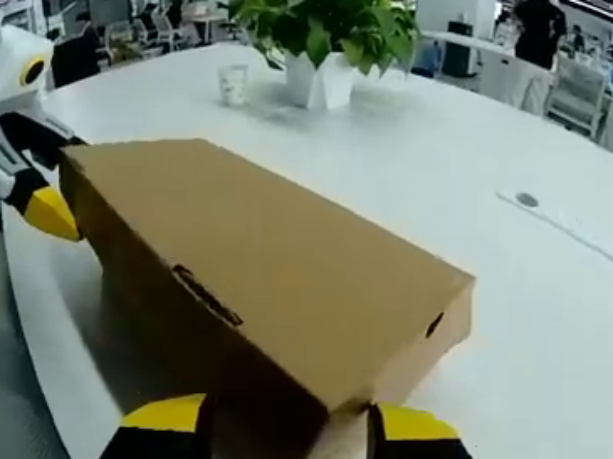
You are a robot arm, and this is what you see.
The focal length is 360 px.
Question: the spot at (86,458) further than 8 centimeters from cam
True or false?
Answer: True.

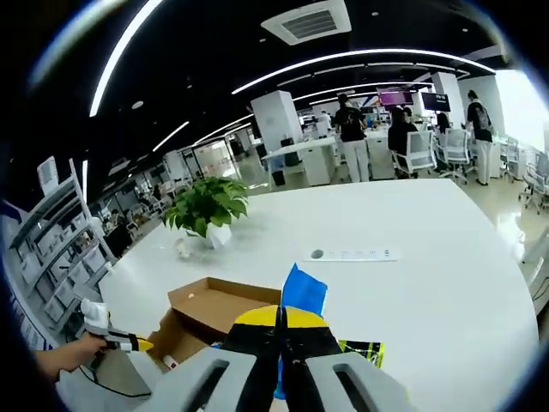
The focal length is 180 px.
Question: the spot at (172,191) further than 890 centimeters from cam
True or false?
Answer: False.

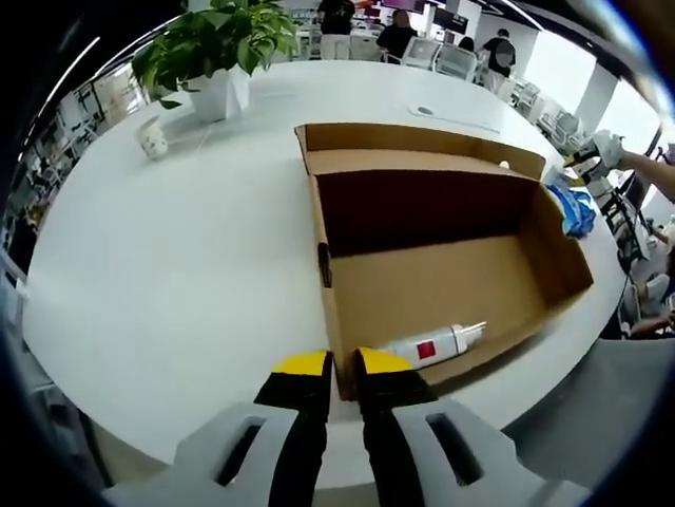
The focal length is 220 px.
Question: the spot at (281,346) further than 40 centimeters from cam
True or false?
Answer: False.

